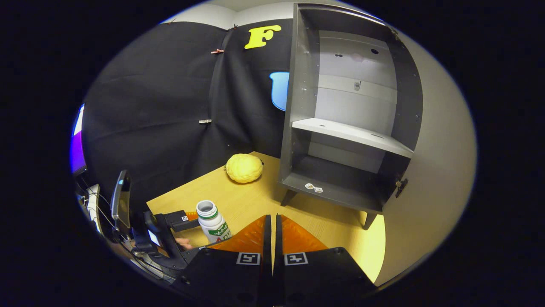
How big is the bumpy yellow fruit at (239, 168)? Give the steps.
True size ≈ 18.3 cm
Opposite edges: (225, 168), (262, 168)
Apparent size = 262 − 225 = 37 px
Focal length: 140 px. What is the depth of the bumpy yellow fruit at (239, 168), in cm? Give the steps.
Depth = focal length × true size / apparent size = 140 × 18.3 / 37 = 69.2 cm
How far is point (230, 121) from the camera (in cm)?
97.3
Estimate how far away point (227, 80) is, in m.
0.883
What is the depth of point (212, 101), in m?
0.927
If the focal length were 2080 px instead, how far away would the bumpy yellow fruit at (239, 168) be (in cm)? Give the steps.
Depth = focal length × true size / apparent size = 2080 × 18.3 / 37 = 1028.8 cm
